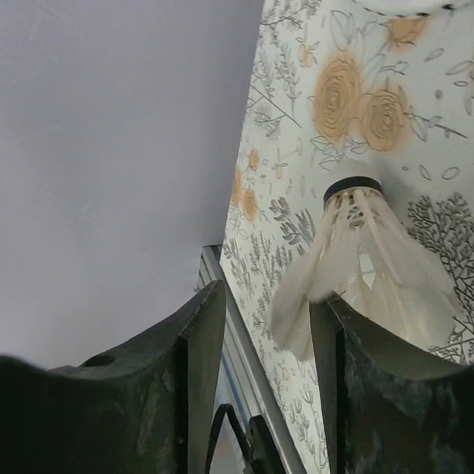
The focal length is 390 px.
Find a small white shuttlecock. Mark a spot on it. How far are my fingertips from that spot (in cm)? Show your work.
Where the fingertips would meet: pixel (264, 291), depth ≈ 14.9 cm
Small white shuttlecock: pixel (409, 298), depth ≈ 13.3 cm
Ahead = object depth - fingertip depth = 13.3 - 14.9 = -1.6 cm
Right of the fingertips ≈ 5.0 cm
Down from the fingertips ≈ 0.0 cm
Straight-line distance = √(ahead² + right² + down²) = √((-1.6)² + 5.0² + 0.0²) = 5.2 cm
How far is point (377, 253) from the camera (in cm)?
13.8
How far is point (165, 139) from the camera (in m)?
0.37
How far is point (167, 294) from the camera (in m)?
0.51
